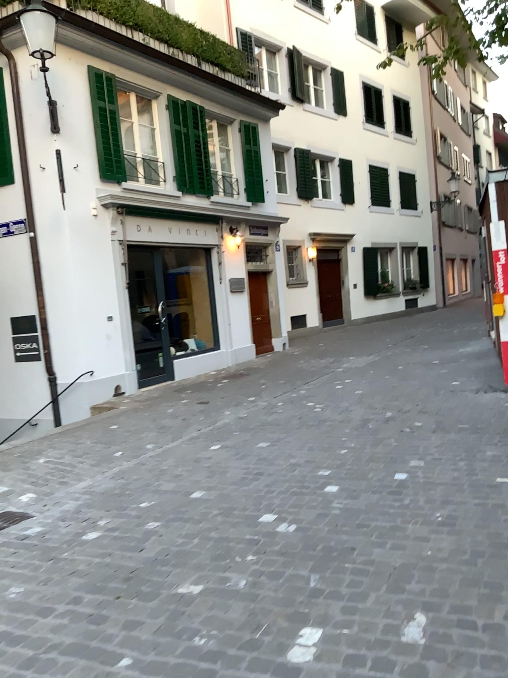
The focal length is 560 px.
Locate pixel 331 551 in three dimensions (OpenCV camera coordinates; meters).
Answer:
(0.41, 1.15, 2.97)

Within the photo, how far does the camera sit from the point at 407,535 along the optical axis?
3059 millimetres

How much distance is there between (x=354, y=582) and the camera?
2609 millimetres

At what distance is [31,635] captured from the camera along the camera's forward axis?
2482 mm

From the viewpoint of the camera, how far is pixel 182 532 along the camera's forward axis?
3482 mm

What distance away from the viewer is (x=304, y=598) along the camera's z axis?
8.26 feet

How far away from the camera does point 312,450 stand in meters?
4.89

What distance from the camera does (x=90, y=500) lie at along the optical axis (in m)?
4.36

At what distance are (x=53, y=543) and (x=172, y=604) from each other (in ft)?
4.27

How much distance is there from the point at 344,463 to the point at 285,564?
5.39 feet

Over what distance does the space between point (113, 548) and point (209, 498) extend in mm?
890

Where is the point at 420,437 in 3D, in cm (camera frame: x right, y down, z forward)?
(144, 90, 482)

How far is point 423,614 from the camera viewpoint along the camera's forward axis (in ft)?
7.54

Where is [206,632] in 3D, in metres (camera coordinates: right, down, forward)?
(-0.19, 1.25, 2.34)

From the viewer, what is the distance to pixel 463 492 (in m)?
3.56
